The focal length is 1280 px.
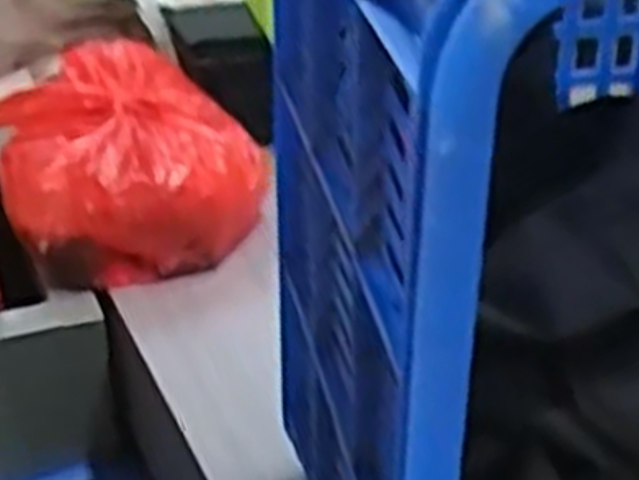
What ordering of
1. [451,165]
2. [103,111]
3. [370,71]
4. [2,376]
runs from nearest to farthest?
[451,165] < [370,71] < [2,376] < [103,111]

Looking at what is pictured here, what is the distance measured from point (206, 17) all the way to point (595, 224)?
0.642m

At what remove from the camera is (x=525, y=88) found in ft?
2.244

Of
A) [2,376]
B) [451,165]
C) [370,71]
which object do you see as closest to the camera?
[451,165]

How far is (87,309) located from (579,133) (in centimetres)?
44.9

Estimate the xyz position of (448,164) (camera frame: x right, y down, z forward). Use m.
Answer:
(0.034, -0.020, 0.350)

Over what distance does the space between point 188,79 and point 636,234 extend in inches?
22.06

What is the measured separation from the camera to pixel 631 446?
0.488 m

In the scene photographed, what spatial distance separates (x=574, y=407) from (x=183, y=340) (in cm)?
48.7

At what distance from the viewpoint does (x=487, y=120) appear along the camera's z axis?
34.3 cm

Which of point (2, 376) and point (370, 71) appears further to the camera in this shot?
point (2, 376)

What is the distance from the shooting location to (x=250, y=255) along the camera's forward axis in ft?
3.096

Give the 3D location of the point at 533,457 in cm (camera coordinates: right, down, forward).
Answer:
(7.6, 7.8, 45.8)

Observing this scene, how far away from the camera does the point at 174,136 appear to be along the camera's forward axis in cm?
94.4

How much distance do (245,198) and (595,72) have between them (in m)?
0.336

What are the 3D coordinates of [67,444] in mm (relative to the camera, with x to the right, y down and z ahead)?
(-182, 148, 906)

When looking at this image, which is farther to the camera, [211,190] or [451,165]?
[211,190]

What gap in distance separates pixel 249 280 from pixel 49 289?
14.6 centimetres

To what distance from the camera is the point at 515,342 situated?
1.534 feet

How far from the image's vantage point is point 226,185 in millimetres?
943

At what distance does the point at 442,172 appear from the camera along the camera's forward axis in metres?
0.353

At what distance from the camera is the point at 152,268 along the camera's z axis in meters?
0.929
